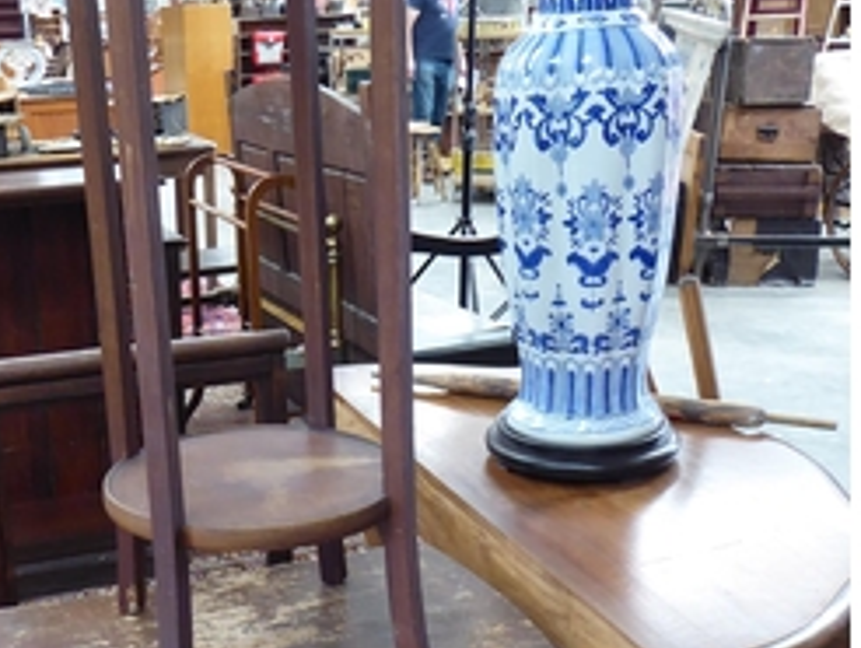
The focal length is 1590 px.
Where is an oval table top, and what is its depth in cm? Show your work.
Pixel: (642, 548)
Opposite edges: (337, 425), (848, 607)
Apparent span = sqrt((848 - 337)**2 + (607 - 425)**2) = 542 px
Physical span ~ 57.5 cm
Depth = focal length * physical span / apparent span = 1590 * 57.5 / 542 = 168.7 cm
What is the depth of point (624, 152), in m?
1.662
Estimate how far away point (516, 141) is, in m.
1.713
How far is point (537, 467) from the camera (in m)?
1.856
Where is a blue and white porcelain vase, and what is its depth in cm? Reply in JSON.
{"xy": [586, 201], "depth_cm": 168.2}
